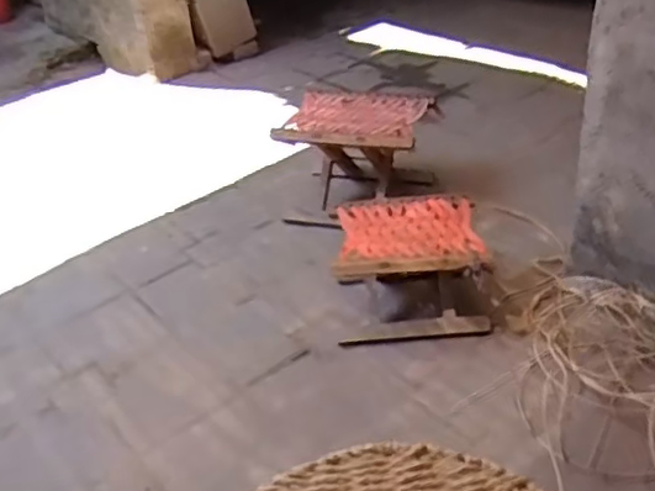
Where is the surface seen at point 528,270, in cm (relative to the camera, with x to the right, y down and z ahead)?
(43.4, 5.5, 157.3)

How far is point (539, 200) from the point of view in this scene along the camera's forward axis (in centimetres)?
174.2

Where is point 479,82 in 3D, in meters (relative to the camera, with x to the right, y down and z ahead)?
(0.531, -0.572, 2.559)

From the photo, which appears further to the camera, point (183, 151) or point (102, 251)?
point (183, 151)

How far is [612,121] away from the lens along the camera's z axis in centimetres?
124.9

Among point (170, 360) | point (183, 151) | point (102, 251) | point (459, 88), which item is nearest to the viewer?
point (170, 360)

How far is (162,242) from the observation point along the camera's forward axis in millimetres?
1727

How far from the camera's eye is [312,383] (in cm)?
130.6

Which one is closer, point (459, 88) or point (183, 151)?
point (183, 151)

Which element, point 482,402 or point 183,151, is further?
point 183,151

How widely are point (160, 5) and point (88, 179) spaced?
0.69 m

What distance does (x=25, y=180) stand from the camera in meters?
2.17

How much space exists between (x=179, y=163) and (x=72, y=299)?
0.72 metres

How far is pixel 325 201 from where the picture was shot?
5.946 ft

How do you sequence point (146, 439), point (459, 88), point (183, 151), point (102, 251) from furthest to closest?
point (459, 88) → point (183, 151) → point (102, 251) → point (146, 439)

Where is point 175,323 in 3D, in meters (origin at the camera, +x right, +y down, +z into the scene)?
(-0.309, 0.160, 1.505)

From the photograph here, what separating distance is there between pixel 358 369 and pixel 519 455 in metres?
0.32

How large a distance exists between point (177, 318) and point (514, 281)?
72.6 cm

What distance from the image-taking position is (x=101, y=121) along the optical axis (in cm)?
246.0

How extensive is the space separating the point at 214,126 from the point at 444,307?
1191 millimetres

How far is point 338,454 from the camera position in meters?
0.51

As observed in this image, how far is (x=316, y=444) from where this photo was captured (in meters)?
1.19

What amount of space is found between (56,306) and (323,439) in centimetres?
68.0
